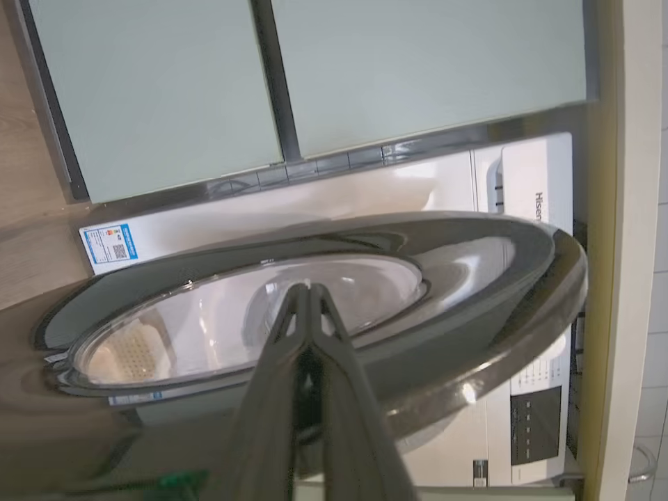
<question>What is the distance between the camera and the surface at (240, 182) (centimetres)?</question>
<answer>52.2 centimetres</answer>
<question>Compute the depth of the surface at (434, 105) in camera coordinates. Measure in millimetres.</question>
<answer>442 millimetres</answer>
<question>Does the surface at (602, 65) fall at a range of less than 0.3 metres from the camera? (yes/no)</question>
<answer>no</answer>
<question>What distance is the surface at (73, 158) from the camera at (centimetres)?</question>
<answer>58.6 centimetres</answer>
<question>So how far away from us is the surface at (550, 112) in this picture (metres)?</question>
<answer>0.436 metres</answer>
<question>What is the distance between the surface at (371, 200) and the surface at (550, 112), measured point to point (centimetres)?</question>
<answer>24.7 centimetres</answer>
